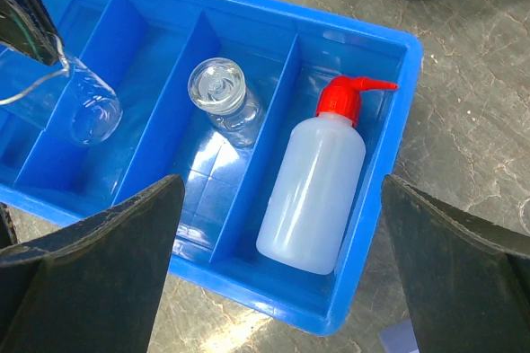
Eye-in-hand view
Question: To keep a tool well away from the glassware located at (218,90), on which side of the squeeze bottle located at (310,202) should it wait, left or right in the image?
Answer: Right

Question: Of the two ends of the x-interval covering the squeeze bottle located at (310,202) and the glassware, which, left or right, is set by the squeeze bottle located at (310,202)?
Answer: Right

Question: Would the test x > width / 2 evaluate to true for the blue tray located at (142,25)?
Answer: No

